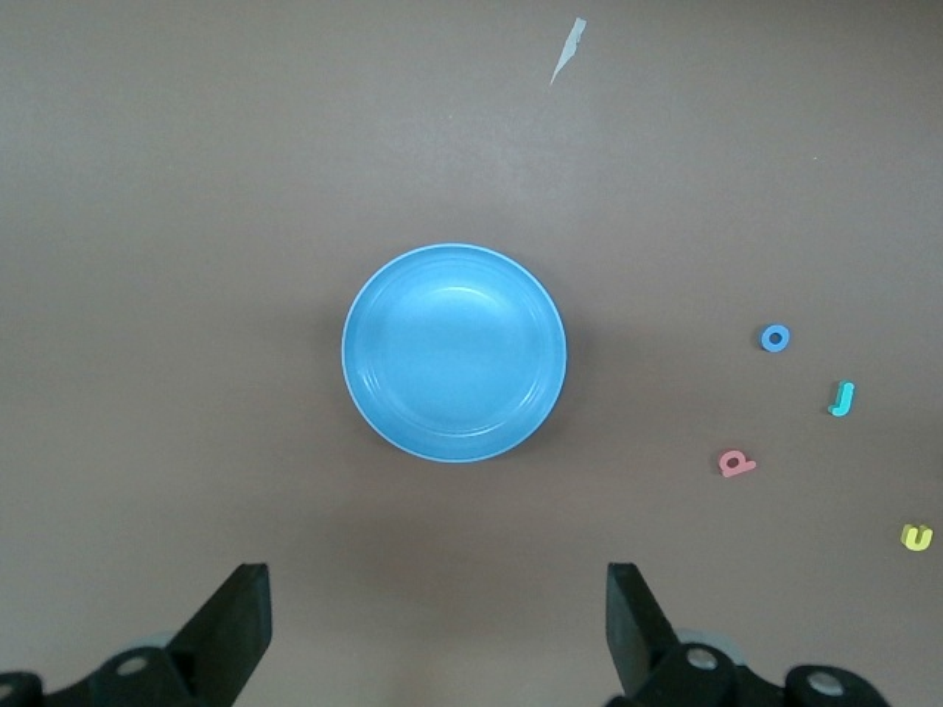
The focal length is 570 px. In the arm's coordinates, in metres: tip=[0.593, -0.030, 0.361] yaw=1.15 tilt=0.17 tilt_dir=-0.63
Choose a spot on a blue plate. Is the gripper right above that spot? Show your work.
Blue plate: at (453, 351)
Spot straight below the gripper: (478, 326)
Error right in the picture ≈ -0.024 m
Error up in the picture ≈ -0.022 m
Picture right, in the arm's axes = (cos(yaw), sin(yaw)) = (cos(1.15), sin(1.15)) = (0.408, 0.913)
Picture up, in the arm's axes = (-sin(yaw), cos(yaw)) = (-0.913, 0.408)
Move = error right × picture right + error up × picture up = -0.024 × (0.408, 0.913) + (-0.022) × (-0.913, 0.408) = (0.010, -0.031) m
Target = tip + move = (0.593, -0.030) + (0.010, -0.031) = (0.603, -0.061) m
Length of the move = √(0.010² + (-0.031)²) = 0.033 m
Lined up (within 0.02 m)? 0.033 ≥ 0.02, so no
